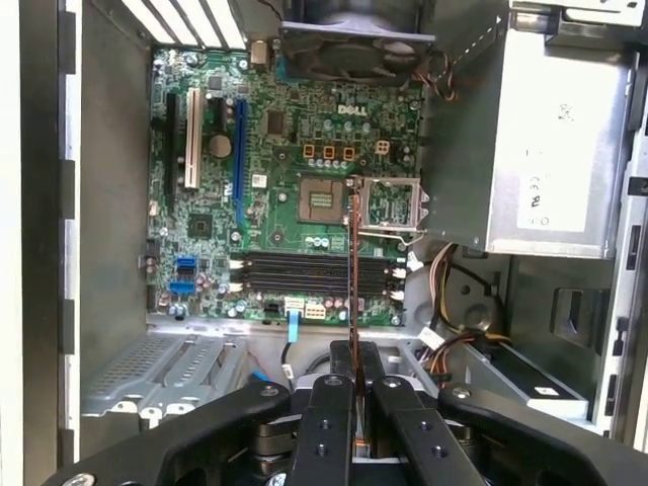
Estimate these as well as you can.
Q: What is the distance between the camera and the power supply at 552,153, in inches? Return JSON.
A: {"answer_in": 9.3}
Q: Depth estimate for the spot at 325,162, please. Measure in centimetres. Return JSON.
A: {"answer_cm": 36.3}
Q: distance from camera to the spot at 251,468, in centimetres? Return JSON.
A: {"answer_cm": 10.6}
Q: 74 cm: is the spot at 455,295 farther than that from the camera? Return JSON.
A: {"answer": false}
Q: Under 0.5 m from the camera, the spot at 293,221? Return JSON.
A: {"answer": true}
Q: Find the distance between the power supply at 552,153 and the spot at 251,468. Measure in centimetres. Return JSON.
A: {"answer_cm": 23.3}
